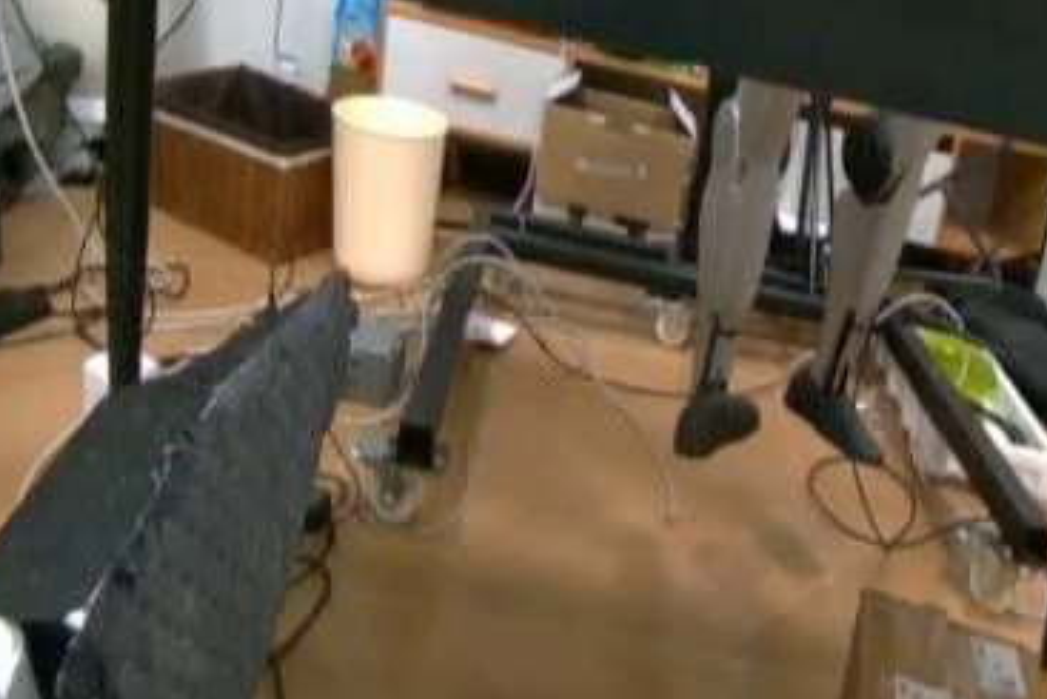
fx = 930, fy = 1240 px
What is the distance between the camera and the cardboard seen at (614, 152)?
Answer:
2.16 metres.
What is the longest dimension of the cardboard seen at (614, 152)?
Answer:
0.34 metres.
